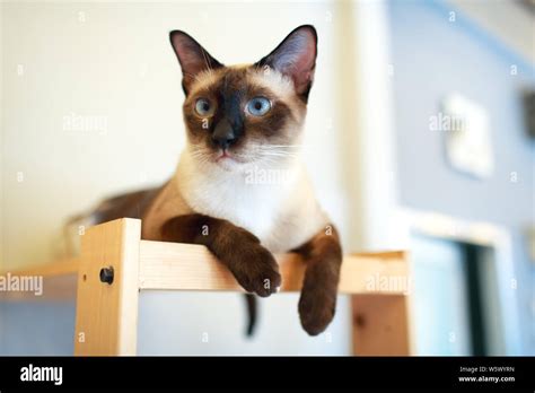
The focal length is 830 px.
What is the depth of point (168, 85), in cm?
101.0
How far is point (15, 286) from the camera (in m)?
0.869
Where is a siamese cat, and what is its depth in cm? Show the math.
Pixel: (228, 165)
Endpoints: (190, 36), (307, 332)
Size in the image = √((307 - 190)² + (332 - 36)²) = 318 px
Physical size ≈ 28.1 cm
Depth = focal length · physical size / size in the image = 830 · 28.1 / 318 = 73.3 cm
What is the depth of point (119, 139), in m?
1.032
